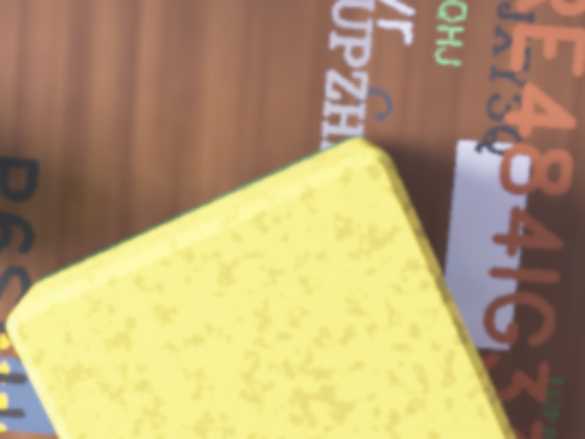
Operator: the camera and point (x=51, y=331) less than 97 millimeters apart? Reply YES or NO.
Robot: NO.
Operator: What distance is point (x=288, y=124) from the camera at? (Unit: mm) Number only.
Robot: 256
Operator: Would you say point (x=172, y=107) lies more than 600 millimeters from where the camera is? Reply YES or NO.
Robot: NO.
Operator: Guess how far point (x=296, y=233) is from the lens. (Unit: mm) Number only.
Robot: 226
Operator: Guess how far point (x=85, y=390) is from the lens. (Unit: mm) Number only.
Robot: 228
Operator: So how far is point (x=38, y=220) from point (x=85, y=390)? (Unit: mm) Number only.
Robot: 43
